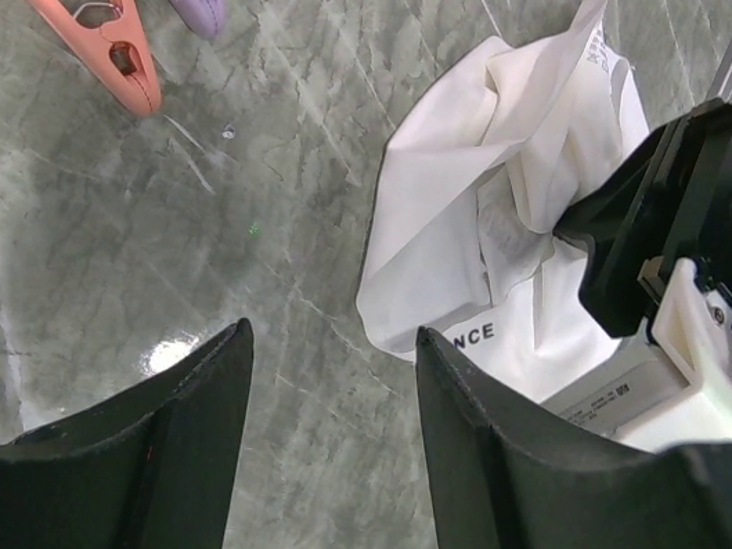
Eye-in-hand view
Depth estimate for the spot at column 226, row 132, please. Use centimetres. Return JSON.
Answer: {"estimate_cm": 20.2}
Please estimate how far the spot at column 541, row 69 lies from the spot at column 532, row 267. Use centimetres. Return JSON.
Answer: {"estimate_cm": 9.6}
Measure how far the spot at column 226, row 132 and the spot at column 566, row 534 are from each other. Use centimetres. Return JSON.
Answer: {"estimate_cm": 18.3}
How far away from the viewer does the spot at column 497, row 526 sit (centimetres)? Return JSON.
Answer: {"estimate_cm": 6.6}
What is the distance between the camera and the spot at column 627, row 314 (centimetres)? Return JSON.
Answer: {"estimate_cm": 17.3}
